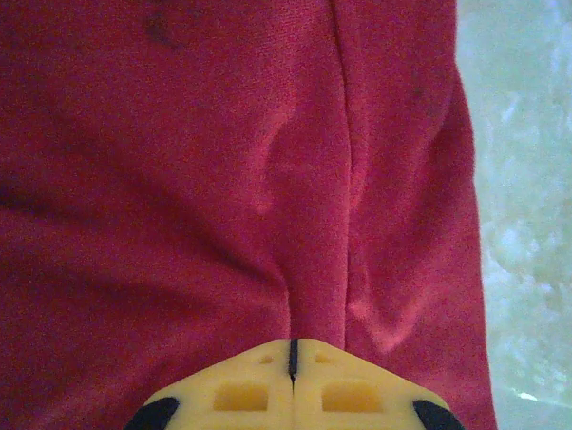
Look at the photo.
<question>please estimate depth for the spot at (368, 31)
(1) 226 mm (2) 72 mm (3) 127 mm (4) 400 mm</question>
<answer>3</answer>
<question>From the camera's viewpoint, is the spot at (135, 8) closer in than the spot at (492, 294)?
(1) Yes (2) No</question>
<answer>1</answer>
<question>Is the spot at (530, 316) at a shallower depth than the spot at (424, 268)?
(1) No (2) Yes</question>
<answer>1</answer>
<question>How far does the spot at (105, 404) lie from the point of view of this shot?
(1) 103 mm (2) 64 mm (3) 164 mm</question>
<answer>1</answer>
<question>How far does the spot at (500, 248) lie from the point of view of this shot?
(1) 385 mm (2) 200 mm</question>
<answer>2</answer>
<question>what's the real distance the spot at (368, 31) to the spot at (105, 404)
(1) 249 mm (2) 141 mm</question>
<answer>2</answer>
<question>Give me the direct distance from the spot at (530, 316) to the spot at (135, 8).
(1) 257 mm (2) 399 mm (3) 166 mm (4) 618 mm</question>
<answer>1</answer>
